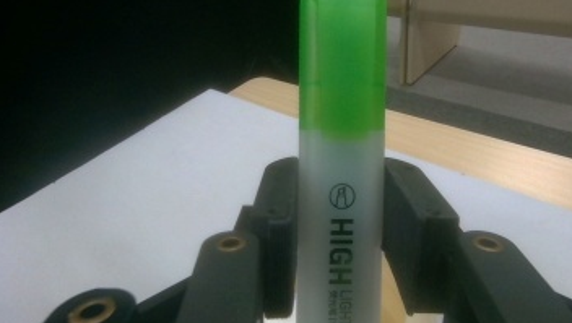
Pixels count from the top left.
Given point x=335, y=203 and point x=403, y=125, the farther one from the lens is point x=403, y=125.
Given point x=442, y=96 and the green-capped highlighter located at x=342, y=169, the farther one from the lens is point x=442, y=96.
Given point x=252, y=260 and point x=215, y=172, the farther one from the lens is point x=215, y=172.
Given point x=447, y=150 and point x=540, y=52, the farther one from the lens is point x=540, y=52.
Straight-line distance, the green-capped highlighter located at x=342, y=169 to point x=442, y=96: 1.748 m.
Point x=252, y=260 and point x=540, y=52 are 2.268 m apart.
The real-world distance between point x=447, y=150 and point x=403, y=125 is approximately 0.068 m.
